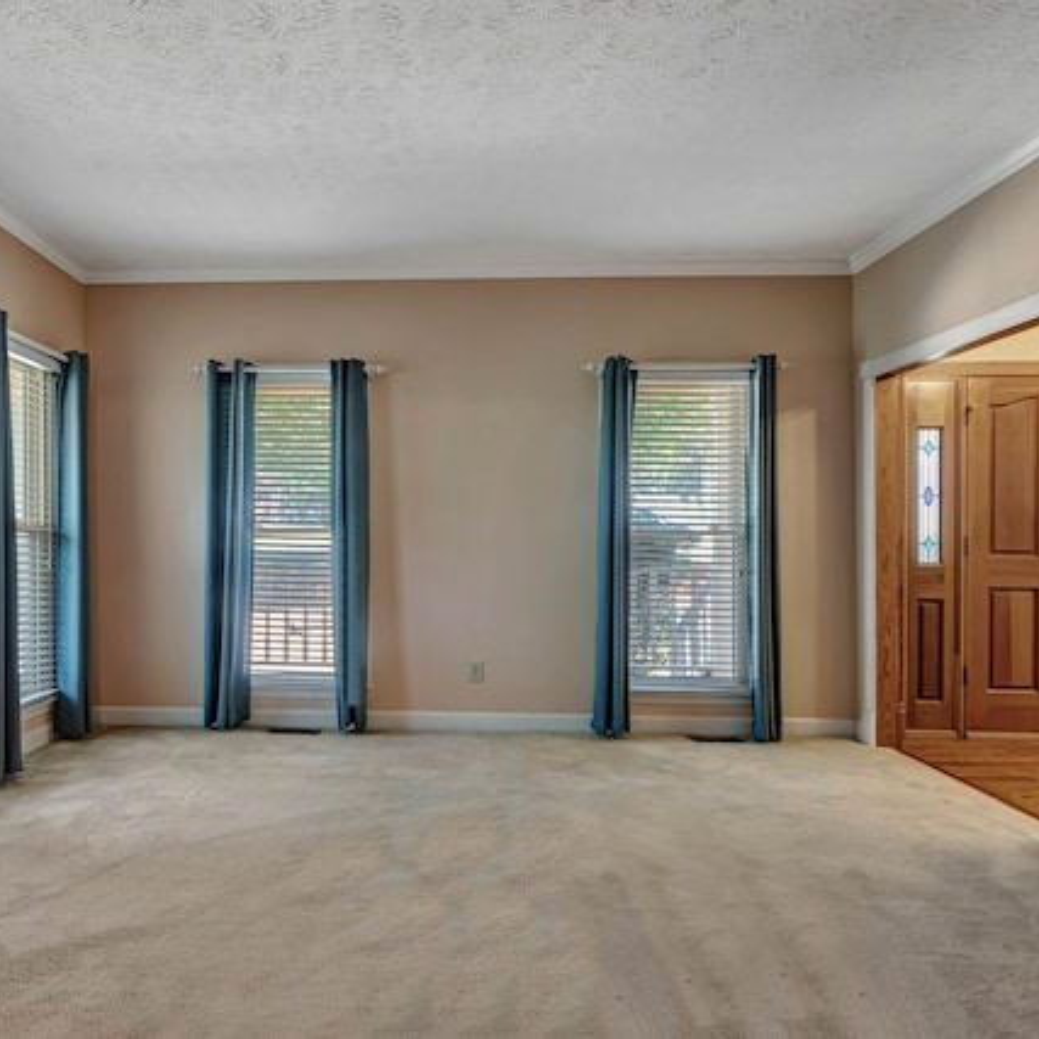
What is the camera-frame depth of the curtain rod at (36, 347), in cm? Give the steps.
Opposite edges: (7, 334), (66, 361)
True span parallel to the image plane ≈ 34.5 cm
Span in pixels = √((66 − 7)² + (361 − 334)²) = 65 px
Focal length ≈ 830 px
Depth = focal length × true span ÷ span in pixels = 830 × 34.5 ÷ 65 = 440.5 cm
